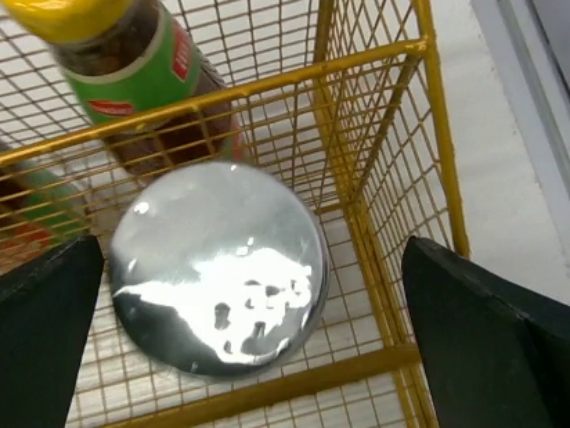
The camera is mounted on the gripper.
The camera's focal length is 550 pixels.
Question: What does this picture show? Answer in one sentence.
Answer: A shiny silver round-topped object is between two dark gripper fingers over a gold wire basket, with a yellow-capped bottle nearby.

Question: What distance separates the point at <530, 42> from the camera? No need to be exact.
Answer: About 38 centimeters.

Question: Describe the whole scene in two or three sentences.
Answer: A gold-coloured wire mesh basket sits on a pale surface, seen from above. A shiny silver object with a round top is in the middle, with a dark gripper finger on each side. Behind it is a dark bottle with a yellow cap and a green and red label, and part of another green and red item shows at the left.

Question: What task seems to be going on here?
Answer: Picking or placing an item at a wire basket.

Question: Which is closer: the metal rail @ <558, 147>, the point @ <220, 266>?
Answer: Closer: the point @ <220, 266>

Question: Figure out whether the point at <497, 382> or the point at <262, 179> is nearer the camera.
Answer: It's the point at <497, 382>.

